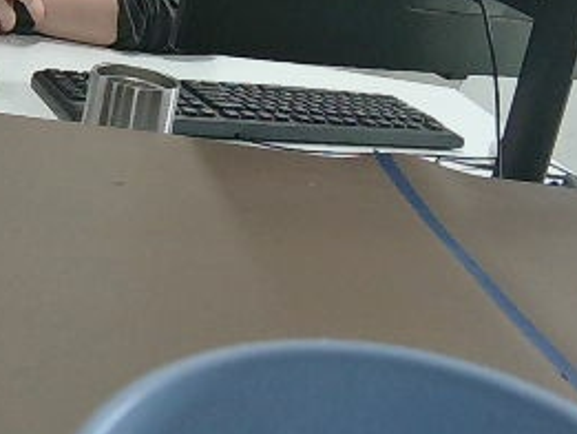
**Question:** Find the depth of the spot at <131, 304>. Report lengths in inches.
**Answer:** 15.9 in.

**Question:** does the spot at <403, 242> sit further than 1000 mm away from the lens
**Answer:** No.

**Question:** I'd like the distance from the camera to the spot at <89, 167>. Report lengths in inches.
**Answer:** 20.9 in.

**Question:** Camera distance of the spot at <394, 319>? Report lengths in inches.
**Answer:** 17.6 in.

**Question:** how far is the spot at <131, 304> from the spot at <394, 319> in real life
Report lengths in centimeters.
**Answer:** 11.6 cm.

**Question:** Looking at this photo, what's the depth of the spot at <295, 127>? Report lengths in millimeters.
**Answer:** 1007 mm.

